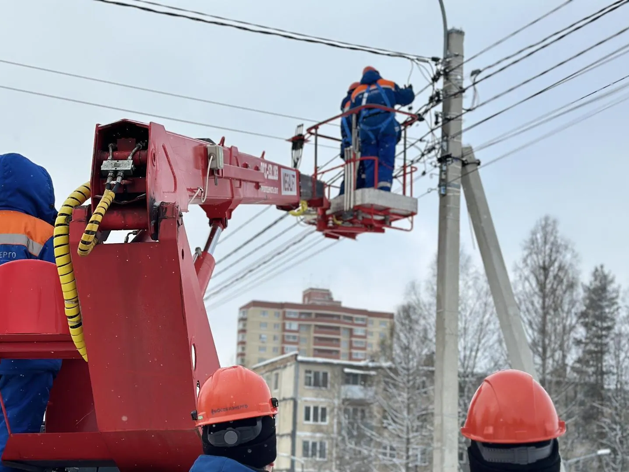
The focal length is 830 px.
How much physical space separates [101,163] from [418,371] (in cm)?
3407

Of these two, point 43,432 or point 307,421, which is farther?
point 307,421

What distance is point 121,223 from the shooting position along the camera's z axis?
437 centimetres

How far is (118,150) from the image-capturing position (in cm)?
453

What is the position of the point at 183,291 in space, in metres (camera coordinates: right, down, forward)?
(-0.70, 0.30, 4.41)

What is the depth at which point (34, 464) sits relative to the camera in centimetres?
486

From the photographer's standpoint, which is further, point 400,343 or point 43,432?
point 400,343

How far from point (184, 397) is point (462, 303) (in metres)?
31.9

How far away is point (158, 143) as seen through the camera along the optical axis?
4644 millimetres

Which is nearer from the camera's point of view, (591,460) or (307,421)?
(591,460)

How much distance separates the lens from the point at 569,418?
111 feet

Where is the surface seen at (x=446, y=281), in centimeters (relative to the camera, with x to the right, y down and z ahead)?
(189, 65, 1196)

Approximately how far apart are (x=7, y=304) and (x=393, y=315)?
39784 mm

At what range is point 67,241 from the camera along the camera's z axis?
4.34 m

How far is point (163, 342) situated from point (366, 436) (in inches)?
1660

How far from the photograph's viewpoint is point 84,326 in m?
4.43

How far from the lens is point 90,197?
4452mm

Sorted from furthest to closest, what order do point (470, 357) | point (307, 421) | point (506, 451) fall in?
point (307, 421) > point (470, 357) > point (506, 451)

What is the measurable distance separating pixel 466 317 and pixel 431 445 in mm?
6648

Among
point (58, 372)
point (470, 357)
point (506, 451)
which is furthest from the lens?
point (470, 357)

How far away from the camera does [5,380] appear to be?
4874 mm

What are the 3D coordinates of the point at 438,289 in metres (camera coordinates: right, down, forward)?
(1.80, 0.78, 12.06)

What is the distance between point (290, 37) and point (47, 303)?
7.62m
